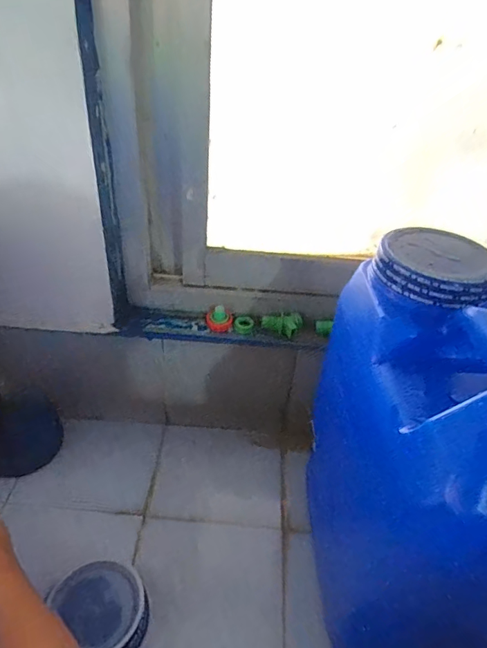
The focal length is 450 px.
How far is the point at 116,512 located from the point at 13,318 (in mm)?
320

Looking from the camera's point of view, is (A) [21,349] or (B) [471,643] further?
(A) [21,349]

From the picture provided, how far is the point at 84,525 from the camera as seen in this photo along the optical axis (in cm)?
63.8

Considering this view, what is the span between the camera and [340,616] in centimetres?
54.8

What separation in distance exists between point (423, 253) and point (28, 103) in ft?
1.484

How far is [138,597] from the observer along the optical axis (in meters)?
0.543

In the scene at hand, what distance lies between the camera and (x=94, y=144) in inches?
20.60

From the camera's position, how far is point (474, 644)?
54.6cm

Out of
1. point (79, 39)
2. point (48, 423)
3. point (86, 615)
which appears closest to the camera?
point (79, 39)

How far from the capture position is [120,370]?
72.1 cm

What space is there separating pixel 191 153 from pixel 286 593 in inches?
22.49

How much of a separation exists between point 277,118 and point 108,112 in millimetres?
244

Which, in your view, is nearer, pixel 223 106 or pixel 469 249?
pixel 469 249

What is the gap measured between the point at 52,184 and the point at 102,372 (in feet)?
0.970

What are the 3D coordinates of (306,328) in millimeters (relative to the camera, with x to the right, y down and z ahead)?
(95, 7, 690)

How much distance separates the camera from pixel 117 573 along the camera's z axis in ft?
1.861

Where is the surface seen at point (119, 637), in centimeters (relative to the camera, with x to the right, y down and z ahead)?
(-14.1, 35.5, 51.4)

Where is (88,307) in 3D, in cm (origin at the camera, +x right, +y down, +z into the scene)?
(-22.5, -2.4, 65.7)

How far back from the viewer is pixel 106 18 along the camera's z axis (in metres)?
0.475

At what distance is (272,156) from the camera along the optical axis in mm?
683

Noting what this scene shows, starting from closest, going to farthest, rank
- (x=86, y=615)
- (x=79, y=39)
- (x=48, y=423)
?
(x=79, y=39) → (x=86, y=615) → (x=48, y=423)

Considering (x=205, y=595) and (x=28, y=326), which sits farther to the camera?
(x=28, y=326)

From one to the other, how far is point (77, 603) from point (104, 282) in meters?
0.401
